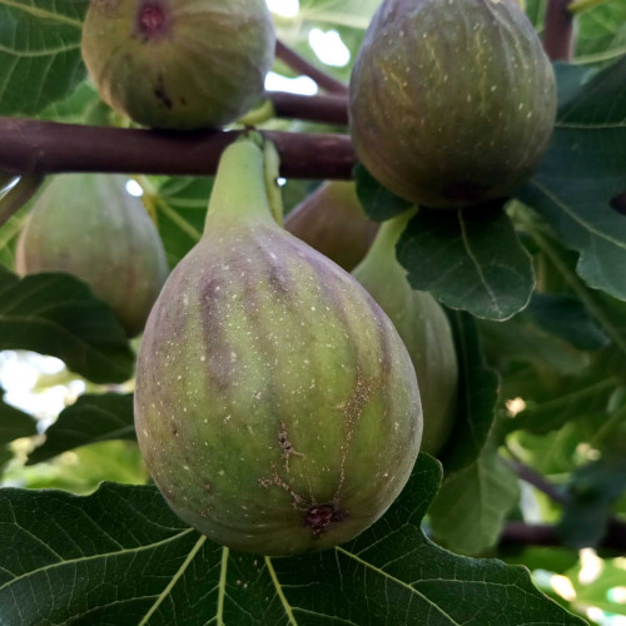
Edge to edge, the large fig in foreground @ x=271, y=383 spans 4 cm.
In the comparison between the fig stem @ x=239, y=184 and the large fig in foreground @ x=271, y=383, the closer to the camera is the large fig in foreground.
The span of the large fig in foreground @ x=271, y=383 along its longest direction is 6 cm.
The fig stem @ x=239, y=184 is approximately 1 cm in width.
